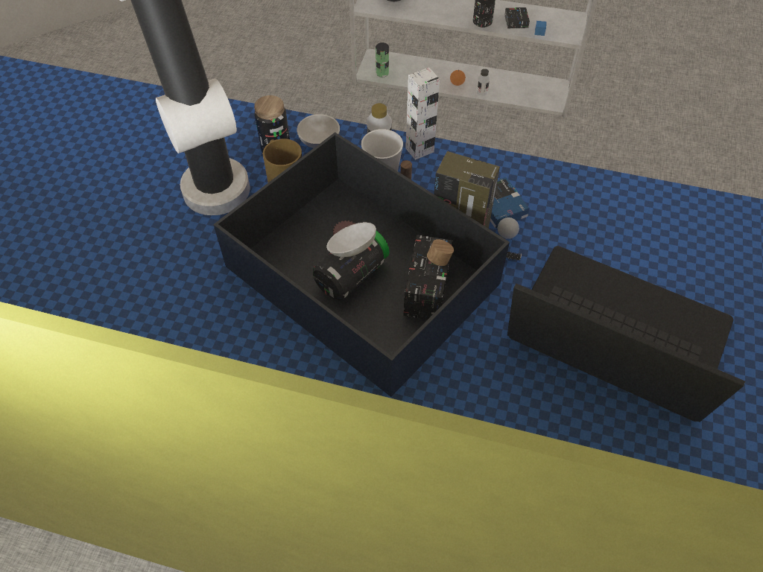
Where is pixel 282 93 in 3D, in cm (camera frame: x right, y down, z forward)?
(-40.0, -77.4, 293.4)

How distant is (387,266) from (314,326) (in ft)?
0.650

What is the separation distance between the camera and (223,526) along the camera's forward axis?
1377mm

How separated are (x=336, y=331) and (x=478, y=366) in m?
0.247

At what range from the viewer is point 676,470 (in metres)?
0.752

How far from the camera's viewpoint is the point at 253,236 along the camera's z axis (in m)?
1.341

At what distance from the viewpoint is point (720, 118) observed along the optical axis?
284.5cm

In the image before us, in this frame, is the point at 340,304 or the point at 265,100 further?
the point at 265,100

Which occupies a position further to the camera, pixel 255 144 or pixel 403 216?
pixel 255 144

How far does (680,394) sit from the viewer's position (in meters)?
1.091

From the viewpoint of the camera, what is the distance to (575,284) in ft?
4.257

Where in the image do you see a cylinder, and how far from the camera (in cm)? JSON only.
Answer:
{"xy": [439, 252], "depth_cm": 121.0}

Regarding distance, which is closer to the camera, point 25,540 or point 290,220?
point 290,220

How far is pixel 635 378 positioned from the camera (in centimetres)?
112.4

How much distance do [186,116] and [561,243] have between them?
0.710 metres

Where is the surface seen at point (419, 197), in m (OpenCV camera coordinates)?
(0.067, -0.158, 1.305)

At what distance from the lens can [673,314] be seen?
1.260 m

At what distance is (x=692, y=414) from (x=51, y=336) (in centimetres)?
92.6

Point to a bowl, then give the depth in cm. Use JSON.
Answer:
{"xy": [317, 129], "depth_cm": 153.5}
